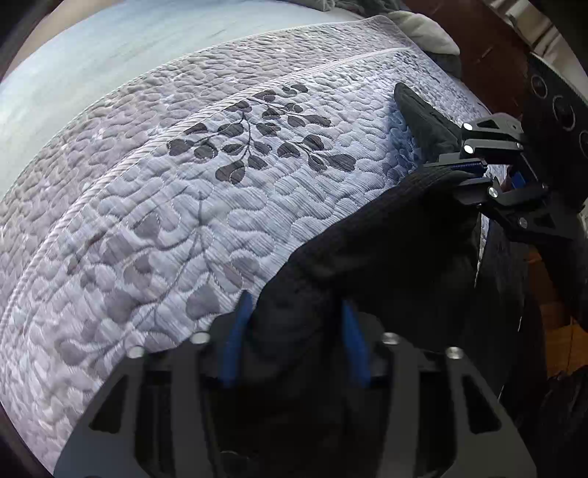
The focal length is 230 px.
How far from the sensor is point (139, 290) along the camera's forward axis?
0.123m

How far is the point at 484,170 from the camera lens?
0.334 feet

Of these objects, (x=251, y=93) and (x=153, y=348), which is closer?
(x=153, y=348)

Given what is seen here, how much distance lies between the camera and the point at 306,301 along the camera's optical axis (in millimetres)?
123

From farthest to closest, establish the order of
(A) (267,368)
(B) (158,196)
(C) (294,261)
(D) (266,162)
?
(D) (266,162)
(B) (158,196)
(C) (294,261)
(A) (267,368)

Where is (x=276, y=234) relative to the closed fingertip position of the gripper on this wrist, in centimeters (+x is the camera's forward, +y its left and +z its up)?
(3.6, 1.4, 4.0)

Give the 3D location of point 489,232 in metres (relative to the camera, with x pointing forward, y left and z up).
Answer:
(0.247, -0.293, 0.014)

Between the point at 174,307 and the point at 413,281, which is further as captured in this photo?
the point at 413,281

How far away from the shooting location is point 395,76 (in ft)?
1.150

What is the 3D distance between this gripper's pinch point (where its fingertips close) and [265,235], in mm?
56

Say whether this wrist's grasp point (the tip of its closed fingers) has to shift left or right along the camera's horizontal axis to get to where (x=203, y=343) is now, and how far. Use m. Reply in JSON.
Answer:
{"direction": "left", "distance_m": 0.033}

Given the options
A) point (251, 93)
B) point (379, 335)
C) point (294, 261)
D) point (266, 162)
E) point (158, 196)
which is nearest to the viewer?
point (379, 335)

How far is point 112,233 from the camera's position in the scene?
128 mm

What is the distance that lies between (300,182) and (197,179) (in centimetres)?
8.6

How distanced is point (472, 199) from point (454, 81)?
912 mm

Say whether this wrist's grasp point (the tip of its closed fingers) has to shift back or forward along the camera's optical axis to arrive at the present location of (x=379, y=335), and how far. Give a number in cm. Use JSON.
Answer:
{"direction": "back", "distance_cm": 5.1}

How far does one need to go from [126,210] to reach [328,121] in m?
0.223

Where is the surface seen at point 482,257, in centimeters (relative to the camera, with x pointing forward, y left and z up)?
(22.6, -25.1, -2.1)

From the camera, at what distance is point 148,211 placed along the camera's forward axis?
0.469 ft

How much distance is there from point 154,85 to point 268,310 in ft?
0.953

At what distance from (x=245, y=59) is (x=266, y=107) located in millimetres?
131

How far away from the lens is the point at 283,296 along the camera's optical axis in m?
0.125

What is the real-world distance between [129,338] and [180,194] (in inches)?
4.42

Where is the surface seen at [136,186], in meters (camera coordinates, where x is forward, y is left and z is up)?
(0.146, 0.129, 0.044)

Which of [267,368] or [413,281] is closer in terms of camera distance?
[267,368]

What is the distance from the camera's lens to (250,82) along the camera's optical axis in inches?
8.88

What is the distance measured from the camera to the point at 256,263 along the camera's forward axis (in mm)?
155
